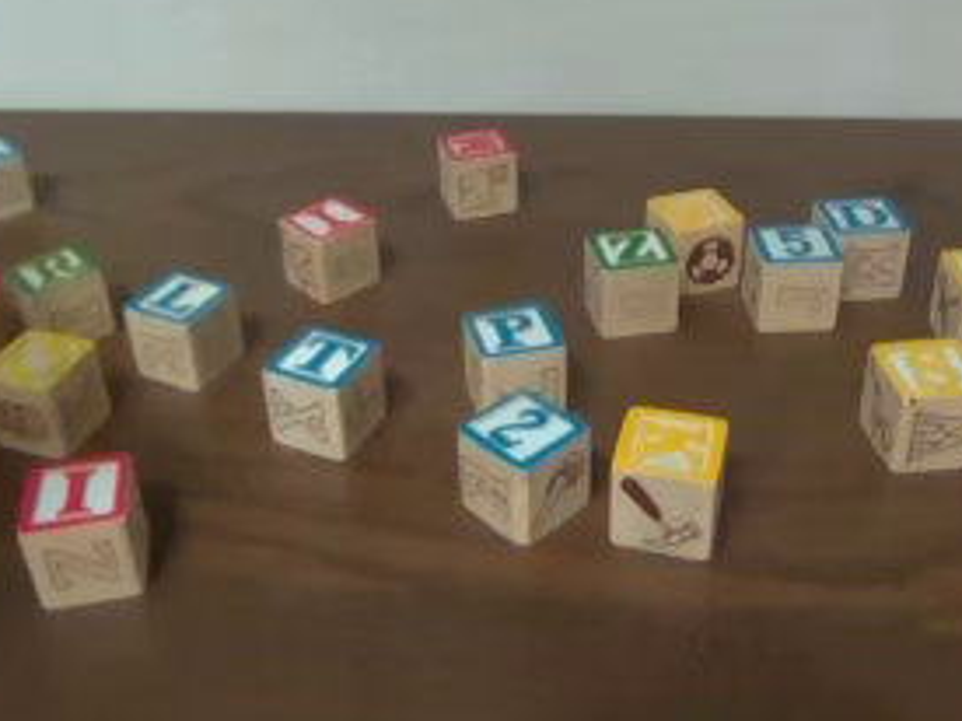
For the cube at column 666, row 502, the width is 3 centimeters.
